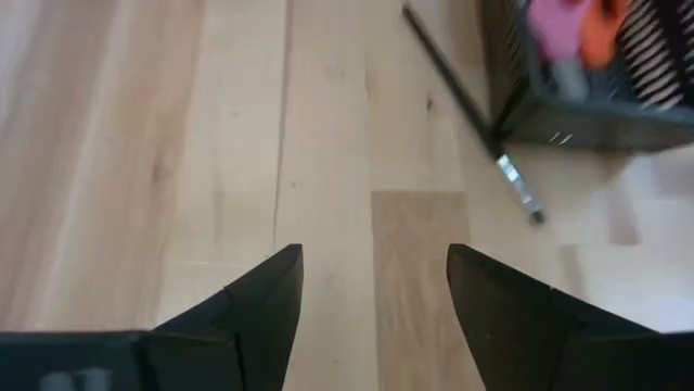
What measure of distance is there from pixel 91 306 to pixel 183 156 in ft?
0.23

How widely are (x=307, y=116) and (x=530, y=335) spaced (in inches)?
5.56

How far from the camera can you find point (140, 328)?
0.14 metres

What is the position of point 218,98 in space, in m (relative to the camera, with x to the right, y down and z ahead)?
(-0.066, -0.050, 0.175)

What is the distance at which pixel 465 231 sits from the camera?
16.7cm

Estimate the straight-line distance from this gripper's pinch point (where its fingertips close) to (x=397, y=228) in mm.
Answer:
56

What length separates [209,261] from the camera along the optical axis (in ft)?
0.49

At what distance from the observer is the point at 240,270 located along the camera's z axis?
0.15 meters

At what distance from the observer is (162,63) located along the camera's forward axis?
0.581 ft

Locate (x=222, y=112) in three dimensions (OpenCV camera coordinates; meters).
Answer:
(-0.062, -0.043, 0.172)

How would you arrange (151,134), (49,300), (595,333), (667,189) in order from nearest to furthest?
(595,333)
(49,300)
(151,134)
(667,189)

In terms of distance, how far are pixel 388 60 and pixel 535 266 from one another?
0.433ft

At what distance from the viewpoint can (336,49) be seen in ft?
0.64

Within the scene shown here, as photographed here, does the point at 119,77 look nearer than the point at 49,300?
No

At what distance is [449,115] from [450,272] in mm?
110

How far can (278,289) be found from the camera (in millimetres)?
76

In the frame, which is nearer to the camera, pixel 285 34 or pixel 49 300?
pixel 49 300

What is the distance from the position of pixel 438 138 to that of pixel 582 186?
0.08 m

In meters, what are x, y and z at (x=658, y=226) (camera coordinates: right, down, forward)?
(0.161, 0.014, 0.181)

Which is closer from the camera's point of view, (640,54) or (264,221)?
(264,221)

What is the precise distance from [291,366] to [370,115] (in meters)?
0.12

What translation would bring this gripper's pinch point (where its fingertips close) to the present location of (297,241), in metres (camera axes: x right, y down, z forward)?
(-0.033, 0.000, 0.046)

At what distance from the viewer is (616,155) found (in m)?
0.19

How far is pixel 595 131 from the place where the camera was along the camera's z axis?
158mm

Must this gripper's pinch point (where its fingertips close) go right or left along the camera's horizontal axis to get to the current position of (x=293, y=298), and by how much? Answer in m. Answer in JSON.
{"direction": "left", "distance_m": 0.025}

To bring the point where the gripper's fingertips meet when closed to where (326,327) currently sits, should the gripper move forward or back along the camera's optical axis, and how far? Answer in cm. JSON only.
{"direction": "forward", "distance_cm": 3.6}

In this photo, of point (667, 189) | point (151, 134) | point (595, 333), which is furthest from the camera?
point (667, 189)
